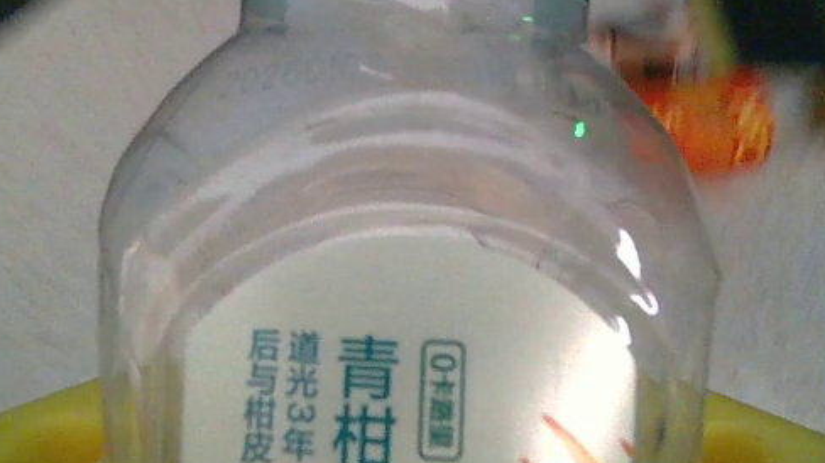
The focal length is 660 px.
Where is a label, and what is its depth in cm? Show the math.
Pixel: (399, 389)
Edges: (183, 390), (634, 390)
Size in the image = 634 − 183 = 451 px
Real size ≈ 3.4 cm
Depth = focal length × real size / size in the image = 660 × 3.4 / 451 = 5.0 cm
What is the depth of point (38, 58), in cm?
49.2
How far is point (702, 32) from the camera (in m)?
0.21
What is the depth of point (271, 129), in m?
0.06
